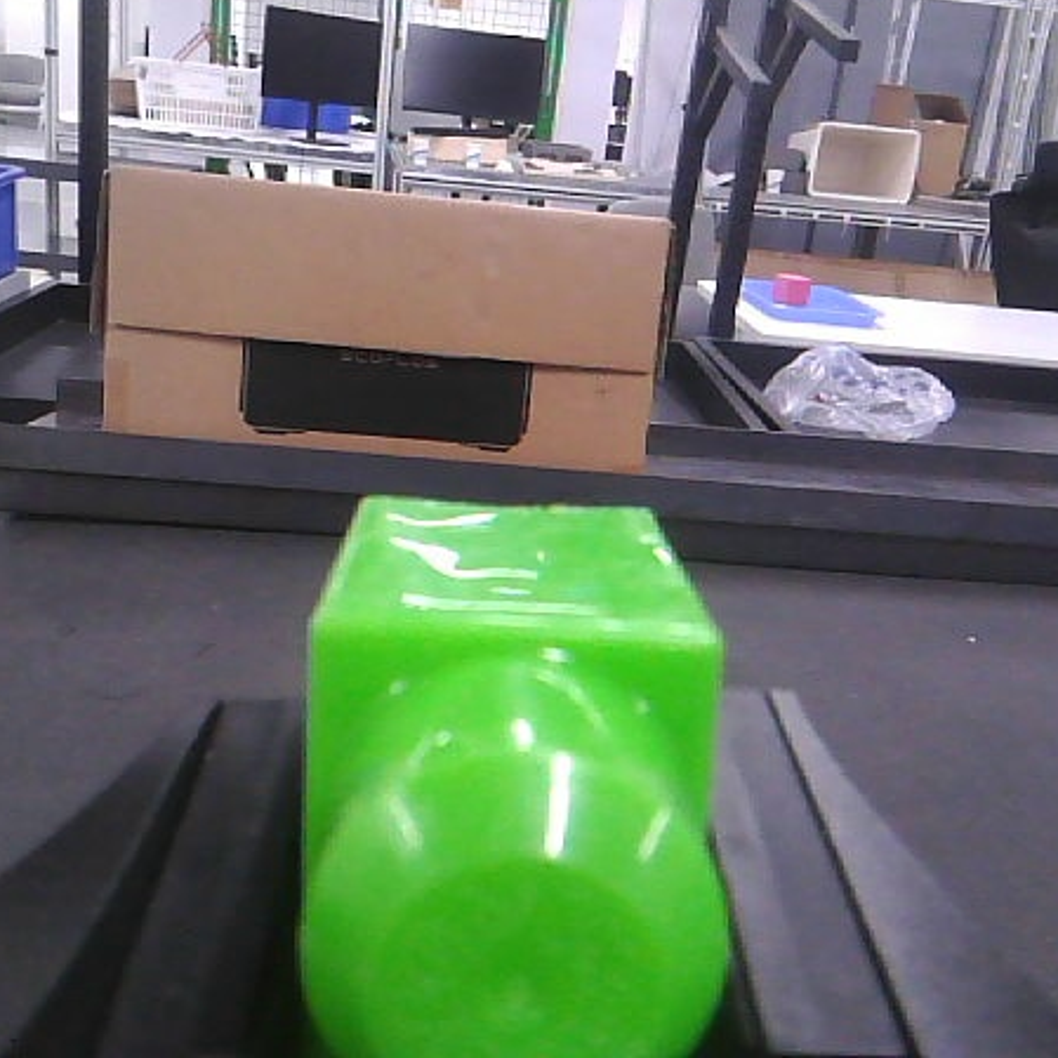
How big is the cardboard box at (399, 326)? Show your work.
True size ≈ 43.8 cm
Edge pixels: (110, 298), (654, 351)
Apparent size = √((654 - 110)² + (351 - 298)²) = 547 px
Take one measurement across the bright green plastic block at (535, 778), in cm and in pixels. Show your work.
True size ≈ 3.0 cm
Edge pixels: (307, 778), (710, 778)
Apparent size = 710 - 307 = 403 px
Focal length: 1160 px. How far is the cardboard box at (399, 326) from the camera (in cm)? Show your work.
Depth = focal length × true size / apparent size = 1160 × 43.8 / 547 = 92.9 cm
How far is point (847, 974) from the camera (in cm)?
7.5
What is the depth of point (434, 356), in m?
0.951
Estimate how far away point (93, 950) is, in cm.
7.4
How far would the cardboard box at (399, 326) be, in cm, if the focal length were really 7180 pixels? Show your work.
Depth = focal length × true size / apparent size = 7180 × 43.8 / 547 = 574.9 cm
